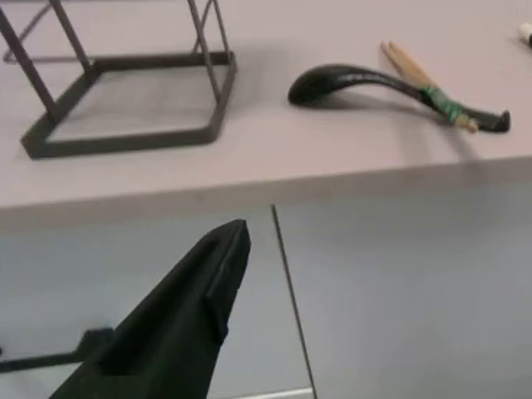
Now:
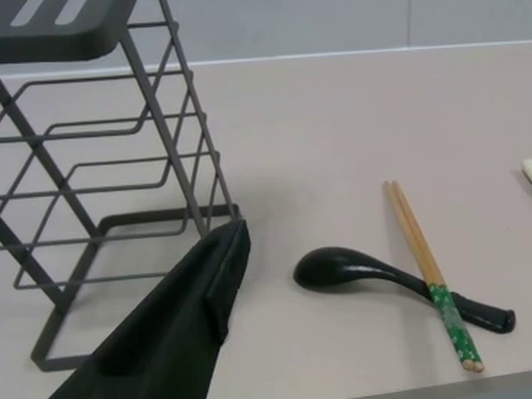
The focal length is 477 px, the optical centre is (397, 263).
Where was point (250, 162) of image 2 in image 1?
[247, 35]
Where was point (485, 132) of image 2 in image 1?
[481, 16]
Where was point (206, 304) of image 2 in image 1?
on the gripper
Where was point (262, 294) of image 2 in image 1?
[255, 110]
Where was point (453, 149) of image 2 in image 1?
[449, 26]
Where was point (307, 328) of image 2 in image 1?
[299, 130]
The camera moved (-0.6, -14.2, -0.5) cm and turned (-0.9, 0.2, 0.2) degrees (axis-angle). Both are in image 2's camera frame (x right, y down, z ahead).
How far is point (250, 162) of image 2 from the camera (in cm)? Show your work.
In image 1: (247, 35)
Lens distortion: small
With the camera's turn undone = (247, 35) rotated by (0.9, -0.2, -0.2) degrees = (243, 26)
Disparity in y = 26 - 162 = -136 px
Pixels from centre = 26 - 263 = -237 px
Depth = (focal length · move down - pixels from centre · move ahead) / disparity = (477 · (-14.2) - (-237) · (-0.5)) / (-136) = (-6773.4 - 118.5) / (-136) = -6891.9 / (-136) = 50.7 cm
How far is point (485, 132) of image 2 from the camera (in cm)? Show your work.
In image 1: (481, 16)
Lens distortion: small
With the camera's turn undone = (481, 16) rotated by (0.9, -0.2, -0.2) degrees = (479, 6)
Disparity in y = 6 - 132 = -126 px
Pixels from centre = 6 - 263 = -257 px
Depth = (focal length · move down - pixels from centre · move ahead) / disparity = (477 · (-14.2) - (-257) · (-0.5)) / (-126) = (-6773.4 - 128.5) / (-126) = -6901.9 / (-126) = 54.8 cm
